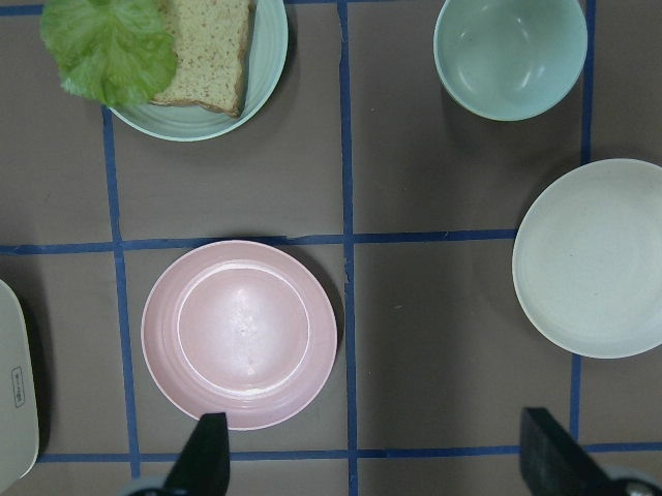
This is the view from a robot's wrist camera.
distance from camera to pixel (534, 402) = 52.2 centimetres
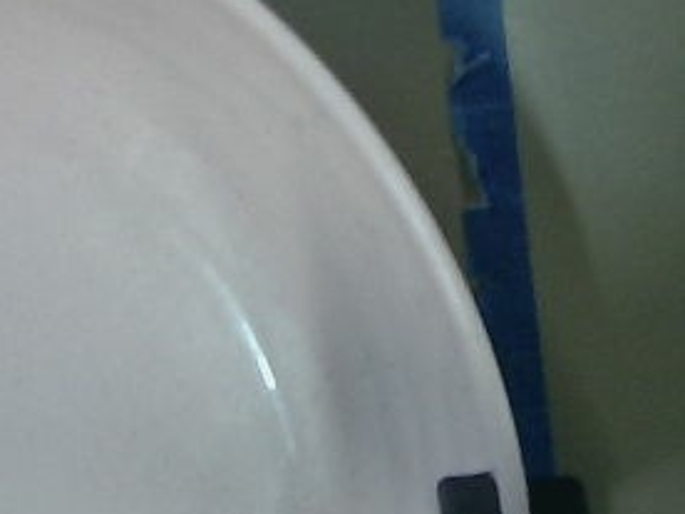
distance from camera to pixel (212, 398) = 19.1 centimetres
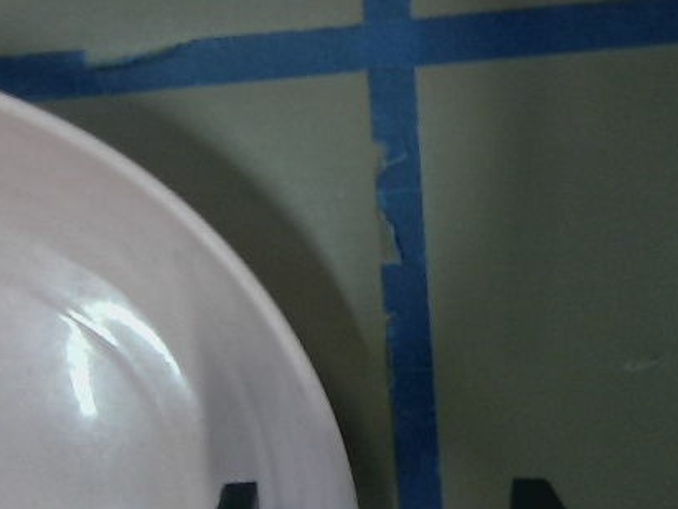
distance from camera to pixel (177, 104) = 16.2 centimetres
